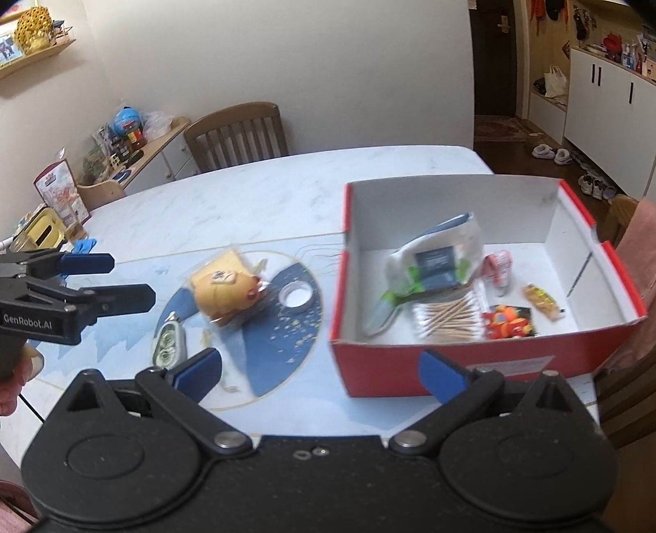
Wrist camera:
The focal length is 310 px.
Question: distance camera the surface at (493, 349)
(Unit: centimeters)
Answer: Its depth is about 18 centimeters.

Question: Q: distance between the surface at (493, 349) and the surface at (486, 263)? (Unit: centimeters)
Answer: They're about 16 centimeters apart.

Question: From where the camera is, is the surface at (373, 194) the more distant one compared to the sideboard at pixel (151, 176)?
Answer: no

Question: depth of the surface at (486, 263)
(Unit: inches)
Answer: Roughly 12 inches from the viewpoint.

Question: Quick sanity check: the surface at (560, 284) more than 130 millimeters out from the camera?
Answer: yes

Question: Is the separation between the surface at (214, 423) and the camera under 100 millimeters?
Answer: yes

